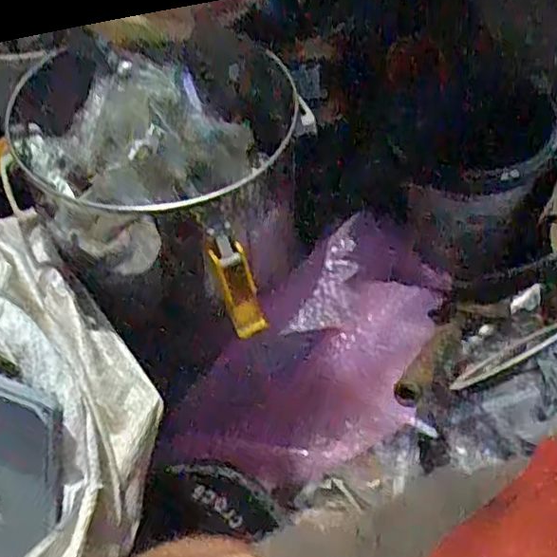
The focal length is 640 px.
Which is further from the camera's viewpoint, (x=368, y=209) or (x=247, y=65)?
(x=368, y=209)

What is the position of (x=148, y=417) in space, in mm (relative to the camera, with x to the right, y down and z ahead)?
(-125, 134, 617)

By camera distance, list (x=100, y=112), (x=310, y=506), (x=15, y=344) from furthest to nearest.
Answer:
(x=310, y=506) → (x=100, y=112) → (x=15, y=344)

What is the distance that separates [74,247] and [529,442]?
0.616 m

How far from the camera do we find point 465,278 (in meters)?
0.882

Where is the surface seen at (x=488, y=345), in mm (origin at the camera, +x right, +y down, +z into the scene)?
(304, 98, 930)

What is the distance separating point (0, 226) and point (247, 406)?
0.342 metres

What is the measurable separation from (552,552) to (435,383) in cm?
65.5

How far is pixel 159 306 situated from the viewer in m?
0.716

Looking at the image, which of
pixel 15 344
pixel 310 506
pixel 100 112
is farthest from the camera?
pixel 310 506

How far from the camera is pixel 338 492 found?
79.1 cm

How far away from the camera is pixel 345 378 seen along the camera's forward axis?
0.802 m

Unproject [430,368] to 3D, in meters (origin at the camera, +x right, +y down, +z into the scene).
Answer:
(0.195, 0.116, 0.826)

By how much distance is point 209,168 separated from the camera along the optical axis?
68.2 cm

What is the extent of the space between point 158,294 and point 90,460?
21.4 cm

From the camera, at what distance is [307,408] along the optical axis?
78.4 centimetres

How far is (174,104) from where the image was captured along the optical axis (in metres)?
0.665

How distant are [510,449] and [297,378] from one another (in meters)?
0.302

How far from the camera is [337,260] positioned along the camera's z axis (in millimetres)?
731

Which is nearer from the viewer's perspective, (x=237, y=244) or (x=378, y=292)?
(x=237, y=244)

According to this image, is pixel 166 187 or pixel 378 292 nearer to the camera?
pixel 166 187

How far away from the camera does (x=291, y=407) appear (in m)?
0.781

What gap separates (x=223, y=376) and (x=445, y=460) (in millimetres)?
307
